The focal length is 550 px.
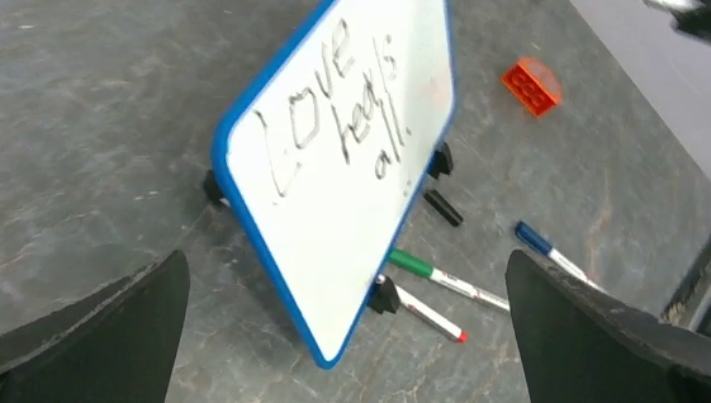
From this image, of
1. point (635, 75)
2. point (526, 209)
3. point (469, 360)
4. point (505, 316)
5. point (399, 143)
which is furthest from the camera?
point (635, 75)

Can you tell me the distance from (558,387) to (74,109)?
0.377m

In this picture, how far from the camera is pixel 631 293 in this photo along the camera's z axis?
580 millimetres

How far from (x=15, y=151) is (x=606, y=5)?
75.9cm

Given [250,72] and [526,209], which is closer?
[250,72]

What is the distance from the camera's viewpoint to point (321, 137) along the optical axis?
305mm

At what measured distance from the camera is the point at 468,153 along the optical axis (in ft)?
1.814

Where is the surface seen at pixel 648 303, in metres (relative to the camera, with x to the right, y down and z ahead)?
(0.313, 0.109, 0.585)

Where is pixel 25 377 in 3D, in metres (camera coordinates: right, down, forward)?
(-0.046, 0.025, 0.077)

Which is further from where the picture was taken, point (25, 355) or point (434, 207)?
point (434, 207)

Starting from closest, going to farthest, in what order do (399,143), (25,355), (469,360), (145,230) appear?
(25,355) < (145,230) < (399,143) < (469,360)

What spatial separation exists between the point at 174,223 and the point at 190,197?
0.025 metres

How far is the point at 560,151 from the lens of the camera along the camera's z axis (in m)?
0.625

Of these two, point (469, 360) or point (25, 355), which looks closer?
point (25, 355)

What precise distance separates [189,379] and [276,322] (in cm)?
7.1

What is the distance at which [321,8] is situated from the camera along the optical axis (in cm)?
29.1

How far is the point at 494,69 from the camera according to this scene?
63.3 centimetres

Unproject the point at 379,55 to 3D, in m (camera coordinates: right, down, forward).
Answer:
(0.016, -0.096, 0.358)

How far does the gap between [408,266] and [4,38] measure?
0.344 meters

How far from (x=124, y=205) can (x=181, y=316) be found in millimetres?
260

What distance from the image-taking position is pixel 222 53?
0.464m

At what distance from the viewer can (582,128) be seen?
0.664 m

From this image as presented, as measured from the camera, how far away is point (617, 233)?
2.009 feet
